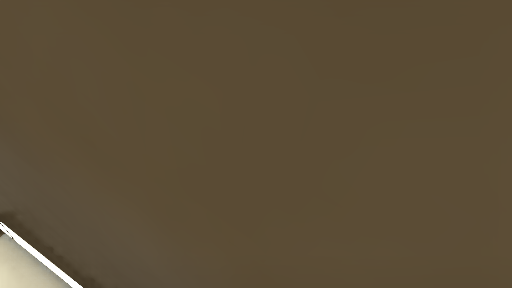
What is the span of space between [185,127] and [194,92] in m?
0.02

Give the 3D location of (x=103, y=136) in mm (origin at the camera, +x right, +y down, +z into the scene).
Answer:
(-65, -3, 206)

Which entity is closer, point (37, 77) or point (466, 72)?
point (466, 72)

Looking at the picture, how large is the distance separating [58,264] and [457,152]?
0.66 meters

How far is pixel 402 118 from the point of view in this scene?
97 millimetres

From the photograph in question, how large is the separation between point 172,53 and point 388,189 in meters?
0.07

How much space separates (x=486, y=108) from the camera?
0.275ft

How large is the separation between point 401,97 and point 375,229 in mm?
50

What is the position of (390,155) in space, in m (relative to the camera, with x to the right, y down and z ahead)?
(0.030, 0.003, 0.107)

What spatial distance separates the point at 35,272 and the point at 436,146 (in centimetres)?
79.7

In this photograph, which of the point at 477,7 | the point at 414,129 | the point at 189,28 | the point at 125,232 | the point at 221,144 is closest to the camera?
the point at 477,7

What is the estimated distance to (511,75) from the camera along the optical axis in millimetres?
77

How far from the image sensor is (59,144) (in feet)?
0.83

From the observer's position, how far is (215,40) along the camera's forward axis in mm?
115

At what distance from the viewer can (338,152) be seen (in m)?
0.12

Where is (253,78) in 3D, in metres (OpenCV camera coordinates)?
(-0.001, -0.016, 0.117)

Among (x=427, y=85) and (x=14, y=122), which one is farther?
(x=14, y=122)

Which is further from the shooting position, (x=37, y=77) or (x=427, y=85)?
(x=37, y=77)

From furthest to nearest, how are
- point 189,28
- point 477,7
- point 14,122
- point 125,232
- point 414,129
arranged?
1. point 125,232
2. point 14,122
3. point 189,28
4. point 414,129
5. point 477,7

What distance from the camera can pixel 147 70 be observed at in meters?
0.14

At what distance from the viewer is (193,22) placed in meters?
0.12

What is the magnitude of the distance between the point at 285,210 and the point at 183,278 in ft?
0.53

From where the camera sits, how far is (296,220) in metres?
0.15
